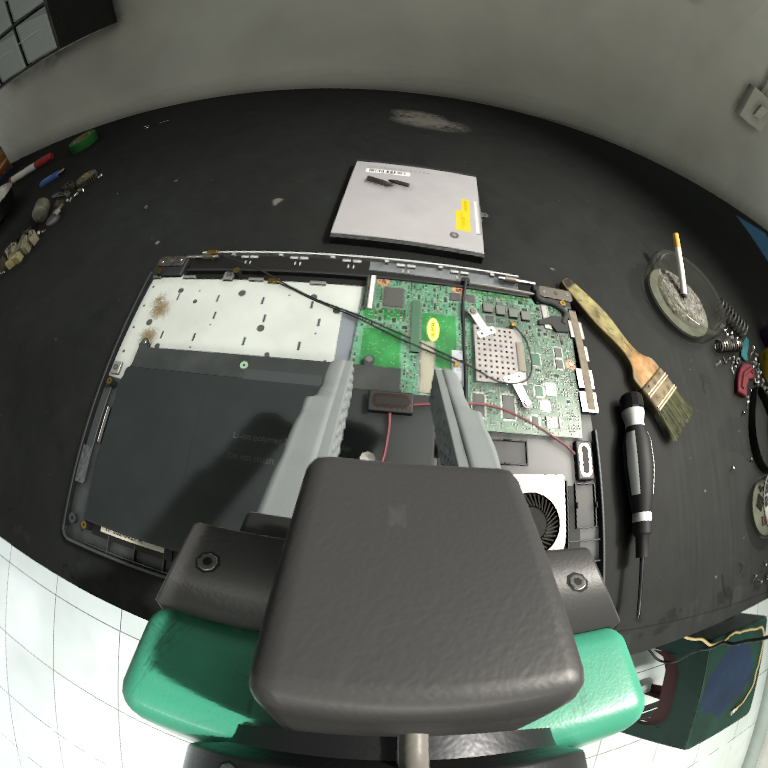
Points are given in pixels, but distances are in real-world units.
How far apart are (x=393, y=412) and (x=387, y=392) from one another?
1.2 centimetres

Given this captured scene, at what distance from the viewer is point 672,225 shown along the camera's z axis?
1.195ft

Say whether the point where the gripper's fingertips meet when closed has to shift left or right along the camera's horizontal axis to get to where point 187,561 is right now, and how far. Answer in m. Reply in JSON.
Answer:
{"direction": "left", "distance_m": 0.038}

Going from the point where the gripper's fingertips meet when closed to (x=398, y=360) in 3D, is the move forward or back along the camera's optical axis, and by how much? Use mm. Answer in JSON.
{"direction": "forward", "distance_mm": 55}

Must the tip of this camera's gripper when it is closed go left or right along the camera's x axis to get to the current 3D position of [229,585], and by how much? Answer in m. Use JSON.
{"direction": "left", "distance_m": 0.029}

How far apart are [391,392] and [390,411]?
1.1 cm

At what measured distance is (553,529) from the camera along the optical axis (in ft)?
0.600

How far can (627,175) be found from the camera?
413 mm

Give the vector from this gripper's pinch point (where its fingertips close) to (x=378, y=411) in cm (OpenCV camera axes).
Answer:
(-0.7, 1.7, 3.2)

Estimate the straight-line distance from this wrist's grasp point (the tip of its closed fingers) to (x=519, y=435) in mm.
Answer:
96

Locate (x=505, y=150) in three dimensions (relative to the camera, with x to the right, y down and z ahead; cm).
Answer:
(16.1, -30.9, 38.8)

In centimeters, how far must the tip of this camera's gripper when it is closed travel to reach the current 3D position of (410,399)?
3.8

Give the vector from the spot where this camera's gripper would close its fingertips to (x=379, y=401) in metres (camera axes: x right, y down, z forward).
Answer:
(-0.006, 0.011, 0.033)

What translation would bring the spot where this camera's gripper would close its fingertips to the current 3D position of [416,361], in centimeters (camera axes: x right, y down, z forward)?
(1.6, -1.2, 5.6)

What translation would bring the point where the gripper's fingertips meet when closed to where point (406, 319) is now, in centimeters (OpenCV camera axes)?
(1.1, -4.2, 6.9)

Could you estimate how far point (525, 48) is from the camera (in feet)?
1.219

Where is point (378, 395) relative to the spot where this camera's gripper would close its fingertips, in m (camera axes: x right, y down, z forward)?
(-0.007, 0.008, 0.034)

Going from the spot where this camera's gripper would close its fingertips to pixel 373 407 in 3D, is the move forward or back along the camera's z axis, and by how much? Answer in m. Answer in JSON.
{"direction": "forward", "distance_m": 0.032}

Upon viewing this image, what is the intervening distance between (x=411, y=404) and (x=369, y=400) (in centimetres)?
2.4

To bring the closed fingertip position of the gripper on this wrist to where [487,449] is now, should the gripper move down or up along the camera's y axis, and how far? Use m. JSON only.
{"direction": "down", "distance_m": 0.022}
